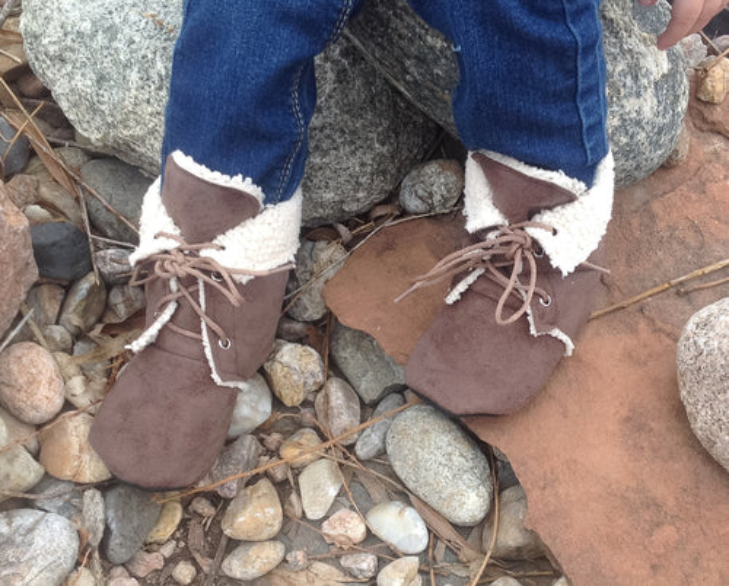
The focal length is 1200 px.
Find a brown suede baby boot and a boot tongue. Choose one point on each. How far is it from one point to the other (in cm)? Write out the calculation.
Brown suede baby boot: at (196, 321), depth ≈ 52.3 cm
Boot tongue: at (521, 191), depth ≈ 51.0 cm
Offset in the image plane ≈ 15.1 cm
Depth offset = 52.3 - 51.0 = 1.3 cm
Straight-line distance = sqrt(offset in the image plane^2 + depth offset^2) = sqrt(15.1^2 + 1.3^2) = 15.2 cm
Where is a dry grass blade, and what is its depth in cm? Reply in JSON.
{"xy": [290, 458], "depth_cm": 55.1}
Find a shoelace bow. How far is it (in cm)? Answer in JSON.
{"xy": [496, 267], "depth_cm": 52.8}
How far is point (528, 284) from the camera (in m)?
0.526
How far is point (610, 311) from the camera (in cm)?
56.1
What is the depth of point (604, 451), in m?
0.524
